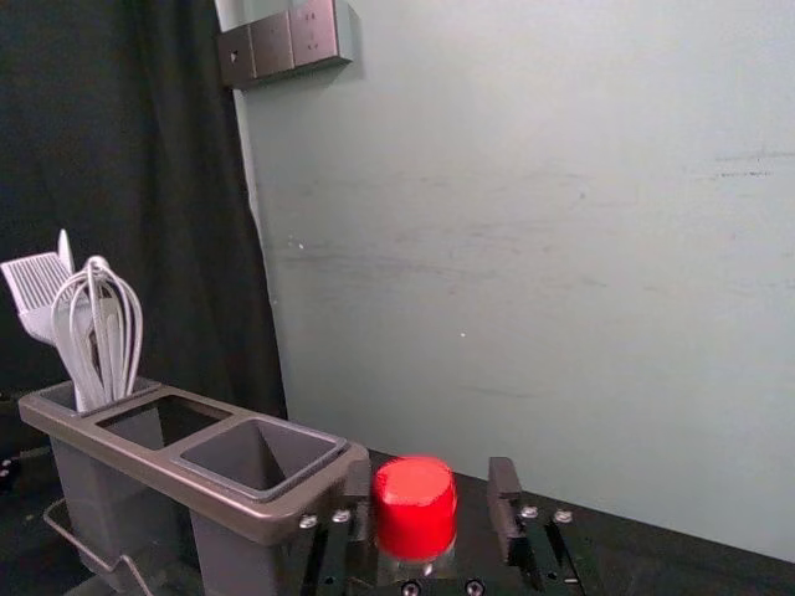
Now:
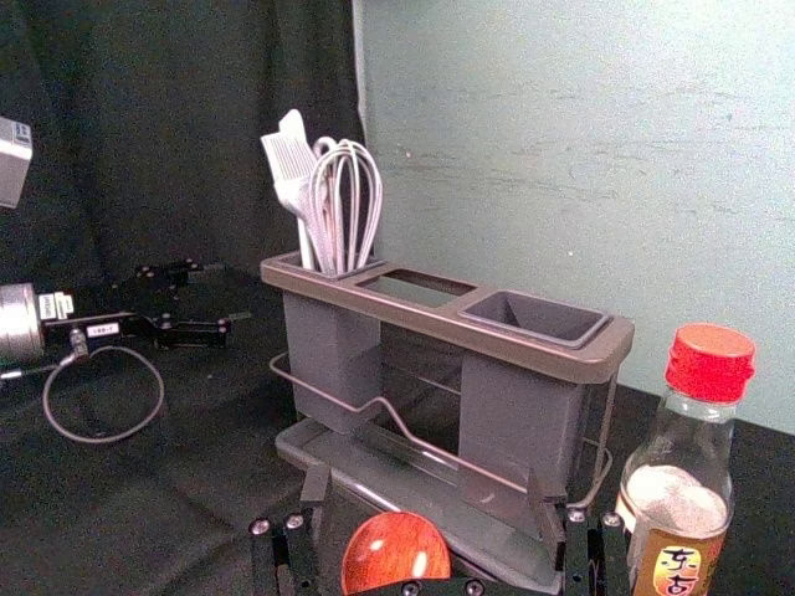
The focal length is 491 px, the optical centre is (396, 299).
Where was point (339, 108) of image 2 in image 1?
[228, 208]
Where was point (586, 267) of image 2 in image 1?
[480, 348]
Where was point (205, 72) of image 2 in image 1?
[78, 180]
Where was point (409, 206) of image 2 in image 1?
[307, 297]
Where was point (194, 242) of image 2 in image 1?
hidden
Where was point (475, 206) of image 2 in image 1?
[368, 294]
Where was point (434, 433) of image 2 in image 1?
hidden
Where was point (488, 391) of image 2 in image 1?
[215, 548]
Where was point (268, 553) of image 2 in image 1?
on the gripper
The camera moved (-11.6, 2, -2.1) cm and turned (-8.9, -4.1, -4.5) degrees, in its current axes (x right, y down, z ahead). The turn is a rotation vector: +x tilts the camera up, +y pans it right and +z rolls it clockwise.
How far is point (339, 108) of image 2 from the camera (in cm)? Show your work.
In image 1: (228, 208)
Lens distortion: small
Corrected for the turn = (228, 208) rotated by (8.9, 4.1, 4.5) degrees = (271, 117)
Disparity in x = 271 - 339 = -68 px
Pixels from centre = 271 - 396 = -125 px
Depth = (focal length * move right - pixels from centre * move ahead) / disparity = (491 * (-11.6) - (-125) * (-2.1)) / (-68) = (-5695.6 - 262.5) / (-68) = -5958.1 / (-68) = 87.6 cm
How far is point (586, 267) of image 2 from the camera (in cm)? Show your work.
In image 1: (480, 348)
Lens distortion: small
Corrected for the turn = (480, 348) rotated by (8.9, 4.1, 4.5) degrees = (515, 280)
Disparity in x = 515 - 586 = -71 px
Pixels from centre = 515 - 396 = 119 px
Depth = (focal length * move right - pixels from centre * move ahead) / disparity = (491 * (-11.6) - 119 * (-2.1)) / (-71) = (-5695.6 - (-249.9)) / (-71) = -5445.7 / (-71) = 76.7 cm
